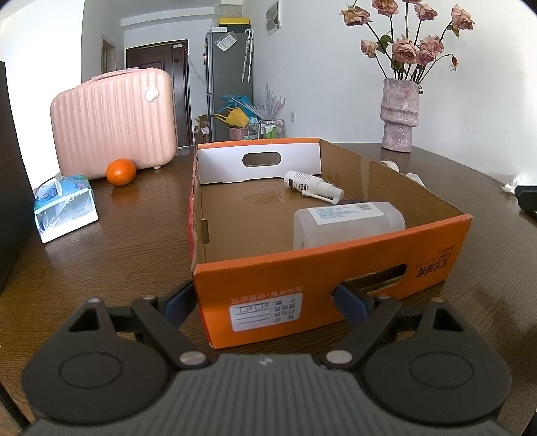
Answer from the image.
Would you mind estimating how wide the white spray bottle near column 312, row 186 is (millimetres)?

roughly 30 millimeters

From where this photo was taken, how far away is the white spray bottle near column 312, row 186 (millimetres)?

345 millimeters from the camera.

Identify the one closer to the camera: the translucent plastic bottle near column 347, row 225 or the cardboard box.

The nearer one is the cardboard box.

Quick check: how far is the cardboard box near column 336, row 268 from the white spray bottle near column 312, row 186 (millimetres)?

230 millimeters

